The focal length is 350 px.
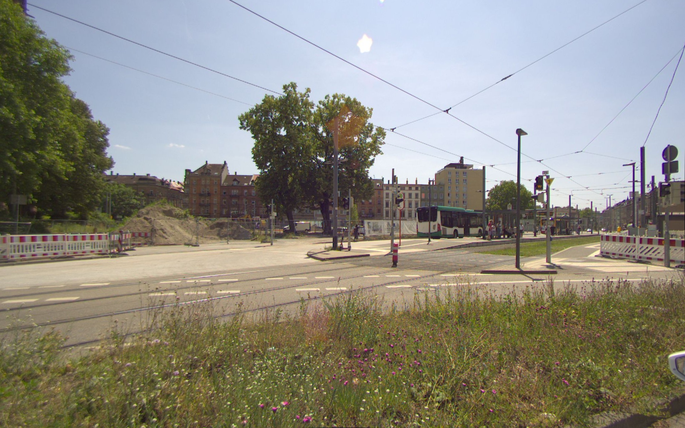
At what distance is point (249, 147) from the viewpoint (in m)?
54.9

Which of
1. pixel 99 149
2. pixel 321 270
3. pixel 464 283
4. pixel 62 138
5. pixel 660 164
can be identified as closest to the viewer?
pixel 464 283

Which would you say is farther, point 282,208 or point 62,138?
point 282,208

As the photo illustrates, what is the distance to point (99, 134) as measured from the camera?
3839 centimetres

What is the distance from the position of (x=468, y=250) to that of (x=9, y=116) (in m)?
30.1

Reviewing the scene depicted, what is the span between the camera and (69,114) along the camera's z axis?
3004 centimetres

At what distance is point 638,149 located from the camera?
26.1 meters

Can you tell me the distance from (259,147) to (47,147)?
1004 inches

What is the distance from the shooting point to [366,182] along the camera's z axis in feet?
167

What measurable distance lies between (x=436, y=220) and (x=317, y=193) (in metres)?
26.9

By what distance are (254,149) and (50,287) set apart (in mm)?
45947

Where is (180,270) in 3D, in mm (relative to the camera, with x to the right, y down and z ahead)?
(-5045, 1599, 10760)

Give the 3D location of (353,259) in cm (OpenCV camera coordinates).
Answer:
(32, 166, 1404)

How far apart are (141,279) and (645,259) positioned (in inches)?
745

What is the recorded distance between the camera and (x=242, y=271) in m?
11.0

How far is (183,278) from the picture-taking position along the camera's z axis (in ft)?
30.7

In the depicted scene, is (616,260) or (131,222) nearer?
(616,260)

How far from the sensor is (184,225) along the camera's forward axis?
37.7 metres

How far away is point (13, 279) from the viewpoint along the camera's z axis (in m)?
9.11

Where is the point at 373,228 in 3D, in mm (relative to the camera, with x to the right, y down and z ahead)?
(3008, 1249, 37004)

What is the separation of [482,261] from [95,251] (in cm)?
1940

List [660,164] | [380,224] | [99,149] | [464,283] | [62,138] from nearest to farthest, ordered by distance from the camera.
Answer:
[464,283], [660,164], [62,138], [380,224], [99,149]
